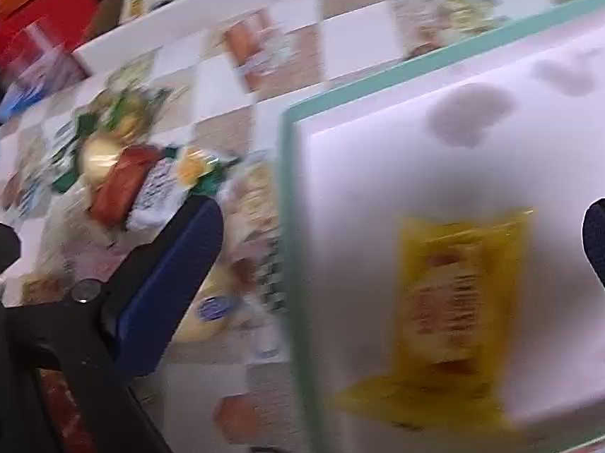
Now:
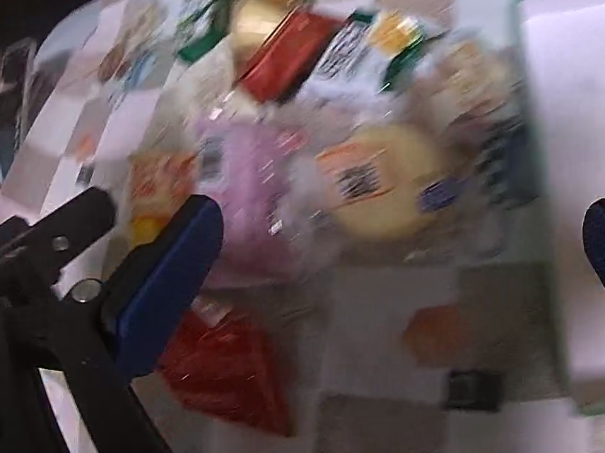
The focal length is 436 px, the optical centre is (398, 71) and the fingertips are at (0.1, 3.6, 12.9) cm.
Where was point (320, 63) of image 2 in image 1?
[140, 195]
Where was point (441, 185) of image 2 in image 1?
[216, 299]
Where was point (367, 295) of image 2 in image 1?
[188, 386]
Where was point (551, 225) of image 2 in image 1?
[310, 331]
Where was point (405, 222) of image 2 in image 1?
[196, 329]
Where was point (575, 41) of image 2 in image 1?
[345, 154]
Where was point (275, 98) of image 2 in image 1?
[117, 225]
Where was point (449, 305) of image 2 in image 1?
[244, 395]
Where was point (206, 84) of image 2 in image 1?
[70, 214]
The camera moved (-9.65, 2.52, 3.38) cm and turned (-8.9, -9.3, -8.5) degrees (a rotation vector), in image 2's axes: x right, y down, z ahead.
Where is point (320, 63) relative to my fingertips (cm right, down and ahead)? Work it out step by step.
In image 1: (140, 195)
Lens distortion: too large to triangulate
Depth ≈ 25.5 cm
Right of the camera = (x − centre x) × depth ÷ focal length = (320 − 398) × 25.5 ÷ 436 = -4.6 cm
Down from the camera = (y − centre y) × depth ÷ focal length = (63 − 71) × 25.5 ÷ 436 = -0.5 cm
Offset = (right, down, depth) − fingertips = (-4.6, -0.5, 25.5) − (0.1, 3.6, 12.9) = (-4.7, -4.1, 12.6) cm
Is that point where the fingertips would close? no
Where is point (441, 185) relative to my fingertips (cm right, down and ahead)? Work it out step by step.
In image 1: (216, 299)
Lens distortion: too large to triangulate
Depth ≈ 18.4 cm
Right of the camera ≈ 1.9 cm
Down from the camera ≈ 5.0 cm
Offset = (right, down, depth) − fingertips = (1.9, 5.0, 18.4) − (0.1, 3.6, 12.9) = (1.8, 1.4, 5.5) cm
Is that point where the fingertips would close? no
